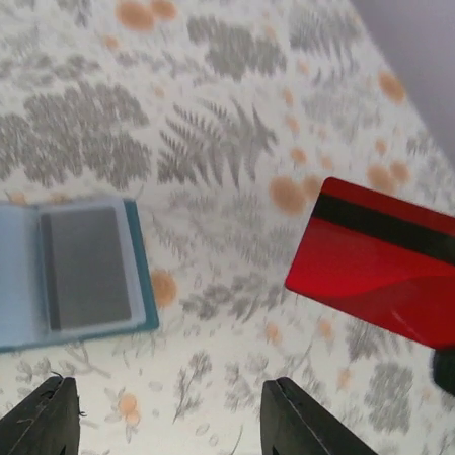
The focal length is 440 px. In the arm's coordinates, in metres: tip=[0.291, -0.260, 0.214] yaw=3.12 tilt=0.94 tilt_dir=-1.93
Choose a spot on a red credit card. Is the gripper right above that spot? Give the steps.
Red credit card: pixel (432, 276)
Spot straight below the gripper: (36, 429)
Error right in the image ≈ 0.116 m
Error up in the image ≈ 0.050 m
Image right, in the arm's axes = (cos(yaw), sin(yaw)) = (cos(3.12), sin(3.12)) = (-1.000, 0.022)
Image up, in the arm's axes = (-sin(yaw), cos(yaw)) = (-0.022, -1.000)
Move = error right * image right + error up * image up = 0.116 * (-1.000, 0.022) + 0.050 * (-0.022, -1.000) = (-0.117, -0.047) m
New position = tip + move = (0.291, -0.260) + (-0.117, -0.047) = (0.174, -0.307) m
Length of the move = sqrt((-0.117)^2 + (-0.047)^2) = 0.126 m
Lined up (within 0.02 m)? 0.126 >= 0.02, so no
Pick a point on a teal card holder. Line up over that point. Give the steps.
Teal card holder: pixel (20, 278)
Spot straight below the gripper: (36, 429)
Error right in the image ≈ -0.023 m
Error up in the image ≈ 0.092 m
Image right, in the arm's axes = (cos(yaw), sin(yaw)) = (cos(3.12), sin(3.12)) = (-1.000, 0.022)
Image up, in the arm's axes = (-sin(yaw), cos(yaw)) = (-0.022, -1.000)
Move = error right * image right + error up * image up = -0.023 * (-1.000, 0.022) + 0.092 * (-0.022, -1.000) = (0.021, -0.093) m
New position = tip + move = (0.291, -0.260) + (0.021, -0.093) = (0.312, -0.353) m
Length of the move = sqrt(0.021^2 + (-0.093)^2) = 0.095 m
Lined up before the move (within 0.02 m)? 0.095 >= 0.02, so no
